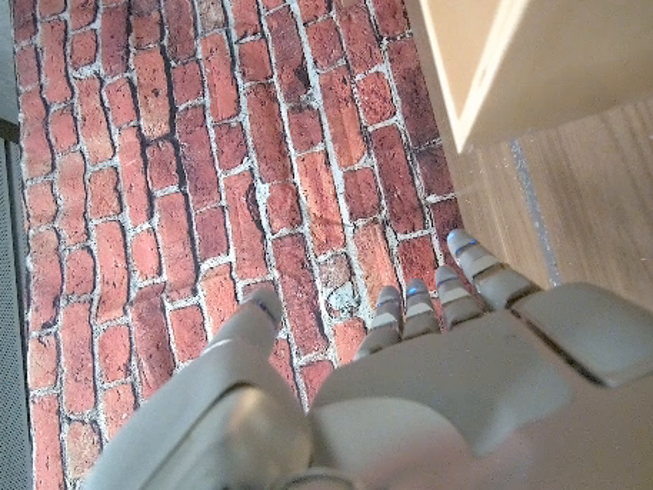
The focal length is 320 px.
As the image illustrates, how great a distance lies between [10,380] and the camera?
1.226m

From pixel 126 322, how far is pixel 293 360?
306mm

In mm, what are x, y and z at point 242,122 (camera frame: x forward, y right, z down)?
(627, -150, -207)

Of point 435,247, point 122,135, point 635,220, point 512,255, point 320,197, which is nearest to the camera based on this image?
point 635,220

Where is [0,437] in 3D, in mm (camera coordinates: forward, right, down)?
(1167, -1031, 575)

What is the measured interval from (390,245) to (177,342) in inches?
15.56

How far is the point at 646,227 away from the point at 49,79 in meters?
0.994

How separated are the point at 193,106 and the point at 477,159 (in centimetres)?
54.3

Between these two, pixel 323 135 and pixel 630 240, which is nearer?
pixel 630 240

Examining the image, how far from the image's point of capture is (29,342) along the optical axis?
25.59 inches

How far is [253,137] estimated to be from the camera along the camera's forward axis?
61.4 centimetres

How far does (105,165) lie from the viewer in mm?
691

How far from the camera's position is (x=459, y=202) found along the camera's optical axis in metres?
0.479

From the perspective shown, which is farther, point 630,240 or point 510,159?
point 510,159

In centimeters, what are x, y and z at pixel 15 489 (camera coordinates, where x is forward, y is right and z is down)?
(116.1, -99.1, 73.1)

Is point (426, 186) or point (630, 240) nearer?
point (630, 240)

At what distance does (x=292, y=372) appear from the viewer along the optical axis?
21.10 inches

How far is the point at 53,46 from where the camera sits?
0.768 metres

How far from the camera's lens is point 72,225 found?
27.08 inches

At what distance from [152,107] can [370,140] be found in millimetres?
431

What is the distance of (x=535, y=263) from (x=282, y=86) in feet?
1.761

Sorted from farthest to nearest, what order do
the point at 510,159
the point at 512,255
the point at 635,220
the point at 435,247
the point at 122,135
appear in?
the point at 122,135
the point at 435,247
the point at 512,255
the point at 510,159
the point at 635,220

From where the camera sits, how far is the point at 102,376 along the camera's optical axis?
1.968ft
